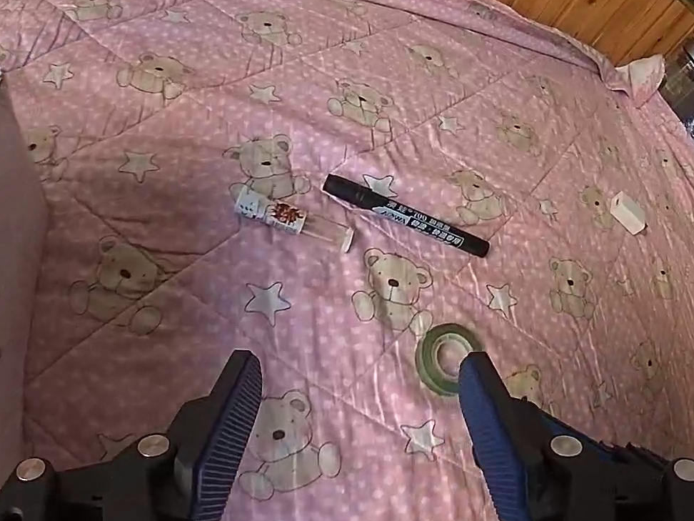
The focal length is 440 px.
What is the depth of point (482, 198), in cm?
35.6
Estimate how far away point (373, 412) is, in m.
0.247
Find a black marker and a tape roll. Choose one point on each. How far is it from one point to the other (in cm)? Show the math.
Black marker: pixel (357, 196), depth ≈ 30.7 cm
Tape roll: pixel (448, 334), depth ≈ 28.2 cm
Gap in the image plane ≈ 11.1 cm
Depth gap = 30.7 - 28.2 = 2.5 cm
Straight-line distance = √(gap in the image plane² + depth gap²) = √(11.1² + 2.5²) = 11.4 cm
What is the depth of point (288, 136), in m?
0.312
